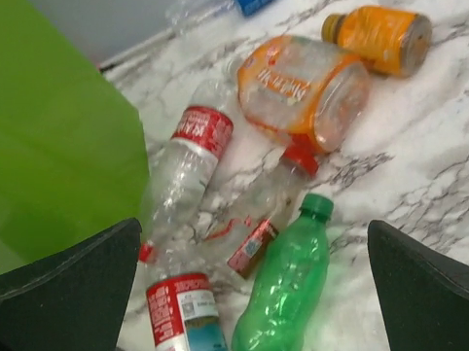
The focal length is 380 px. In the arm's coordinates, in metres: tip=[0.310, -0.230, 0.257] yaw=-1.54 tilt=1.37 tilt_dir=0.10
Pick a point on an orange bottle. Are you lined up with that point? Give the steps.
Orange bottle: pixel (391, 39)
Going straight down, the gripper lands at: (346, 314)
Error right in the image ≈ 0.080 m
Error up in the image ≈ 0.254 m
Image right, in the arm's axes = (cos(yaw), sin(yaw)) = (cos(-1.54), sin(-1.54)) = (0.031, -1.000)
Image up, in the arm's axes = (-sin(yaw), cos(yaw)) = (1.000, 0.031)
Move = error right × image right + error up × image up = 0.080 × (0.031, -1.000) + 0.254 × (1.000, 0.031) = (0.256, -0.072) m
New position = tip + move = (0.310, -0.230) + (0.256, -0.072) = (0.566, -0.302) m
Length of the move = √(0.256² + (-0.072)²) = 0.266 m
Lined up (within 0.02 m)? 0.266 ≥ 0.02, so no
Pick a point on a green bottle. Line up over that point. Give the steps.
Green bottle: pixel (269, 335)
Going straight down, the gripper lands at: (346, 314)
Error right in the image ≈ -0.060 m
Error up in the image ≈ -0.020 m
Image right, in the arm's axes = (cos(yaw), sin(yaw)) = (cos(-1.54), sin(-1.54)) = (0.031, -1.000)
Image up, in the arm's axes = (-sin(yaw), cos(yaw)) = (1.000, 0.031)
Move = error right × image right + error up × image up = -0.060 × (0.031, -1.000) + (-0.020) × (1.000, 0.031) = (-0.022, 0.059) m
New position = tip + move = (0.310, -0.230) + (-0.022, 0.059) = (0.288, -0.171) m
Length of the move = √((-0.022)² + 0.059²) = 0.063 m
Lined up before the move (within 0.02 m)? 0.063 ≥ 0.02, so no
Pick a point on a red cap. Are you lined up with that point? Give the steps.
Red cap: pixel (297, 154)
Going straight down, the gripper lands at: (346, 314)
Error right in the image ≈ -0.030 m
Error up in the image ≈ 0.152 m
Image right, in the arm's axes = (cos(yaw), sin(yaw)) = (cos(-1.54), sin(-1.54)) = (0.031, -1.000)
Image up, in the arm's axes = (-sin(yaw), cos(yaw)) = (1.000, 0.031)
Move = error right × image right + error up × image up = -0.030 × (0.031, -1.000) + 0.152 × (1.000, 0.031) = (0.151, 0.035) m
New position = tip + move = (0.310, -0.230) + (0.151, 0.035) = (0.461, -0.195) m
Length of the move = √(0.151² + 0.035²) = 0.155 m
Lined up (within 0.02 m)? 0.155 ≥ 0.02, so no
